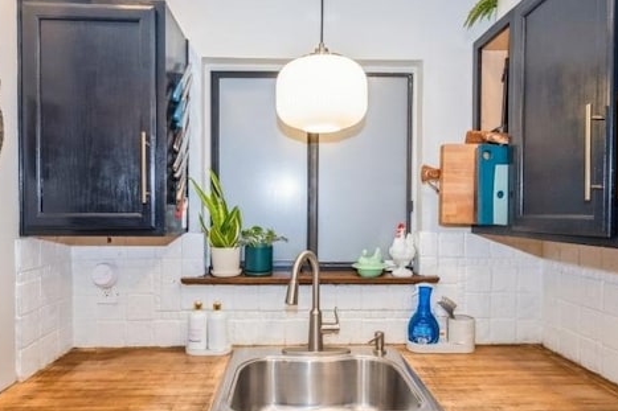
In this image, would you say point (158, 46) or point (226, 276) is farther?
point (226, 276)

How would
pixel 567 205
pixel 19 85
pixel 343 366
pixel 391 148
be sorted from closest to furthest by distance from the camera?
pixel 567 205 → pixel 19 85 → pixel 343 366 → pixel 391 148

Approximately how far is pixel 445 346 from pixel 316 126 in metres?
0.95

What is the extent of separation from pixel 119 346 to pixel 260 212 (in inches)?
29.1

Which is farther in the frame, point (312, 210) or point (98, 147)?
point (312, 210)

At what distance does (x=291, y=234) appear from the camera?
83.7 inches

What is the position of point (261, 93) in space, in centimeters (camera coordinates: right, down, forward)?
(-19, -45, 212)

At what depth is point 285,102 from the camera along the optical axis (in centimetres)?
150

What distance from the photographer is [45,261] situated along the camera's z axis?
169 cm

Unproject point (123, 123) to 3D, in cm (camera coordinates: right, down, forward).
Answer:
(-55, -24, 154)

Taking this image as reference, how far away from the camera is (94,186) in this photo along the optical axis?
1.54m

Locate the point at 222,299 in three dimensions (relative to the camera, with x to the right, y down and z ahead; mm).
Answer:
(-325, 354, 1949)

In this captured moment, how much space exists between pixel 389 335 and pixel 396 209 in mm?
505

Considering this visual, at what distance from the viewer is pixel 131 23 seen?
60.8 inches

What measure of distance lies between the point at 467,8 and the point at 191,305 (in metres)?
1.54

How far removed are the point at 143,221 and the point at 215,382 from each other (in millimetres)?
529

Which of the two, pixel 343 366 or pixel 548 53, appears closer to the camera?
pixel 548 53

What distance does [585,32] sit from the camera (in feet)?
3.99

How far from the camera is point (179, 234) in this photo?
1.86 m

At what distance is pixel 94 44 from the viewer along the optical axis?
60.5 inches

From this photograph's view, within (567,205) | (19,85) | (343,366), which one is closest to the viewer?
(567,205)

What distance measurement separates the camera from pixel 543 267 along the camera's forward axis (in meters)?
2.01

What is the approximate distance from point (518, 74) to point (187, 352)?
1.42 metres
